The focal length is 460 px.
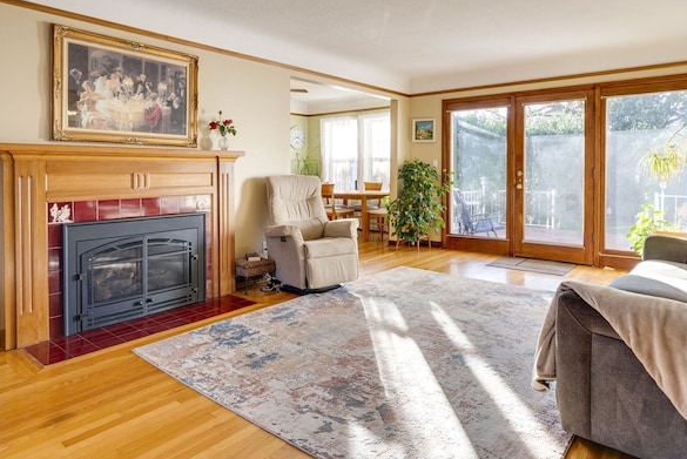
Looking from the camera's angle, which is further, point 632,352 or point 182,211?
point 182,211

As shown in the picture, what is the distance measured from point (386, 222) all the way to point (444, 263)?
156 centimetres

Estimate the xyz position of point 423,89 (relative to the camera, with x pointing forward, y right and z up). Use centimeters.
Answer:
(663, 116, 202)

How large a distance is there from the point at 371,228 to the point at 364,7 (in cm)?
493

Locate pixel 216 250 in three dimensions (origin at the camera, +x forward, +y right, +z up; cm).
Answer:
(415, -112, -19)

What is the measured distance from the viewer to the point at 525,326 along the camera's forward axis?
10.8ft

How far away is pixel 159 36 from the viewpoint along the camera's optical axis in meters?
3.80

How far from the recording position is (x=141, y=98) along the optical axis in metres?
3.69

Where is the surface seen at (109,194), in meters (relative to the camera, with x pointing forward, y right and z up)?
(3.39, -1.69, 0.26)

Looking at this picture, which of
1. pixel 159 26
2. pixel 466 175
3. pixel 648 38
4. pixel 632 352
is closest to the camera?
pixel 632 352

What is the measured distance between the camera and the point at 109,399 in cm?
230

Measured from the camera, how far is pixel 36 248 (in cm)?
305

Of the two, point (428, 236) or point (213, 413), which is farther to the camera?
point (428, 236)

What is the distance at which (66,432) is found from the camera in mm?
2009

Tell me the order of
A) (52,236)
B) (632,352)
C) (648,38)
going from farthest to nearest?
(648,38) → (52,236) → (632,352)

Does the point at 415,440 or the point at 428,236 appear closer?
the point at 415,440

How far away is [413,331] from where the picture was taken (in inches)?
127

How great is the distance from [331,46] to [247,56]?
0.98 m

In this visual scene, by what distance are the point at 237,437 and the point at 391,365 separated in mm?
1001

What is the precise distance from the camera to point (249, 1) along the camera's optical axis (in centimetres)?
366

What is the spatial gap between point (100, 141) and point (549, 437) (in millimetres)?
3426

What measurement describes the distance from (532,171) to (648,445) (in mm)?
4669

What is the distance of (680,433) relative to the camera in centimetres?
156
